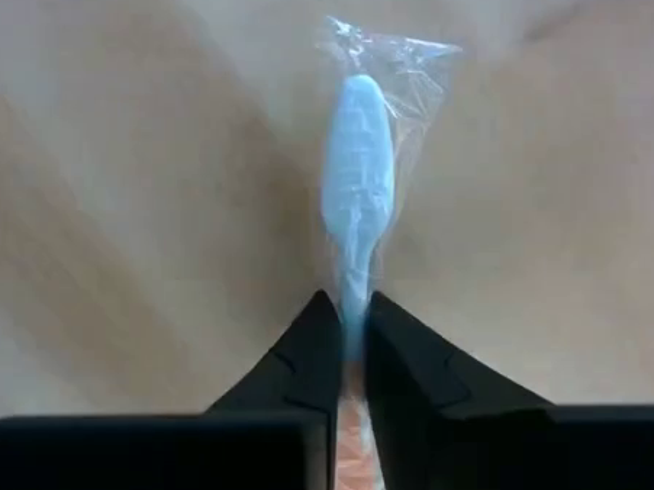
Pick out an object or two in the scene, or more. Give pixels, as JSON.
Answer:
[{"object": "clear wrapper", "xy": [357, 138]}]

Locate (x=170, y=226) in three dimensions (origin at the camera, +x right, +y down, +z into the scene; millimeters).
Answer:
(-34, -4, 102)

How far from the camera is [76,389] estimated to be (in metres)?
0.108

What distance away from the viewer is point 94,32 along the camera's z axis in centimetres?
9.2

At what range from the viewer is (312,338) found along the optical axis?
8.0cm

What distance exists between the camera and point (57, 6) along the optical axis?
91mm

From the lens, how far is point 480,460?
0.168ft

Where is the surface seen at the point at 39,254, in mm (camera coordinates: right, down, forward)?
(-63, 2, 101)

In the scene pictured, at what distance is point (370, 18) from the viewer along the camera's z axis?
9.6cm

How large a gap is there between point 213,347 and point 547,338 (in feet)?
0.263

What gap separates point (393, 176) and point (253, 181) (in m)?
0.031

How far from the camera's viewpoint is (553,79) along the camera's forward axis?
0.338 ft

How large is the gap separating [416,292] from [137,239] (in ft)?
0.211

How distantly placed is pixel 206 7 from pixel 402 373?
0.259ft

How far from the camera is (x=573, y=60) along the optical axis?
0.103 meters
